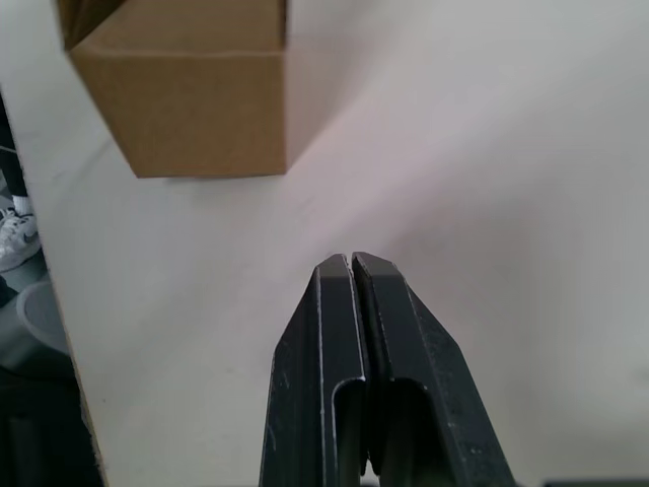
(1) I want to know how far the box located at (189, 95) is from the camera. Use a full sentence. (Use "none" if it's out of view.)
Solution: From the lens, the box located at (189, 95) is about 13.5 centimetres away.
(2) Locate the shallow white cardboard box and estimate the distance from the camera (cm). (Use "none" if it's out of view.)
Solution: none
